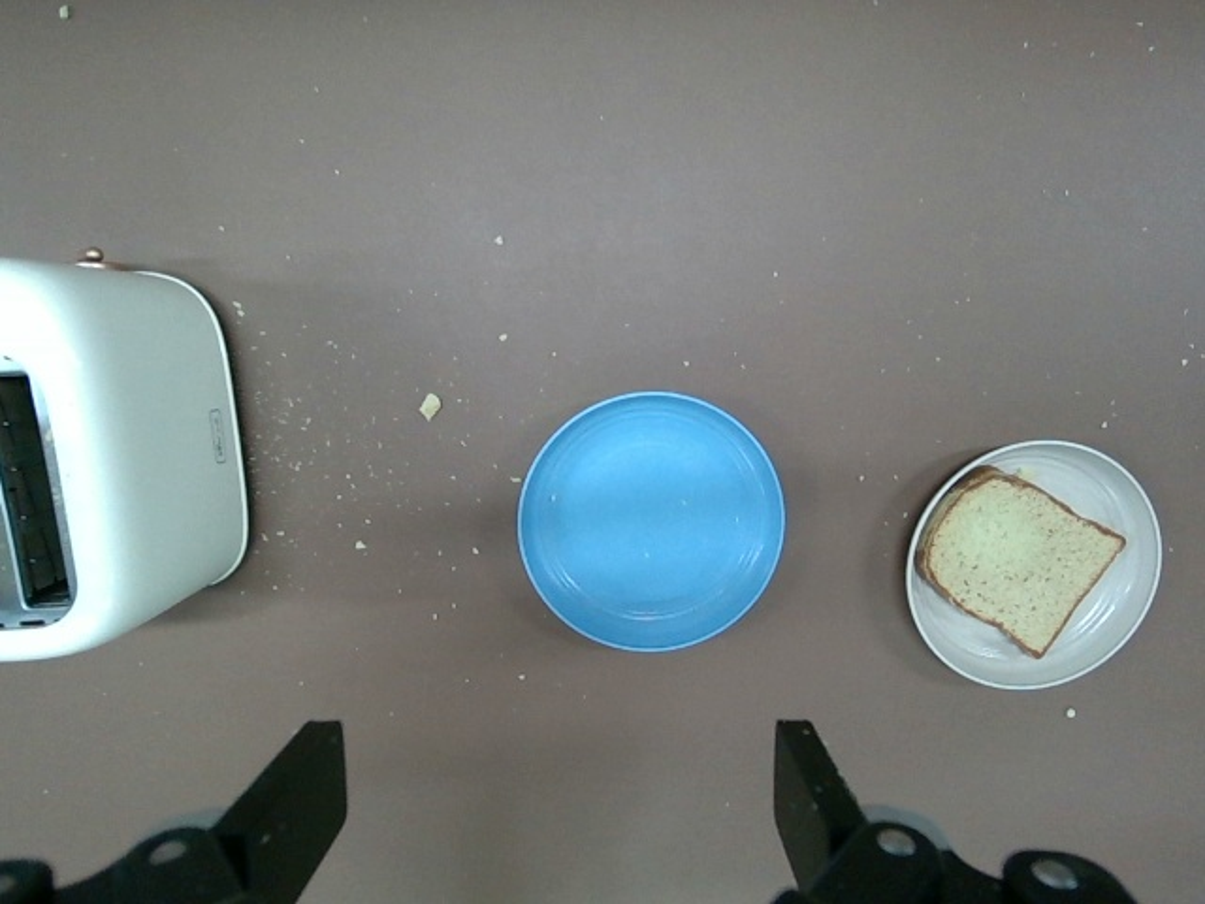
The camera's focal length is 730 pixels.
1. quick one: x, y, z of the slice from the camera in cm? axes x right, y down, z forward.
[30.4, 7.2, 55.4]
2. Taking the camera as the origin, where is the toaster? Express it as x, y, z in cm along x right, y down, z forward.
[-27.0, 1.1, 40.3]
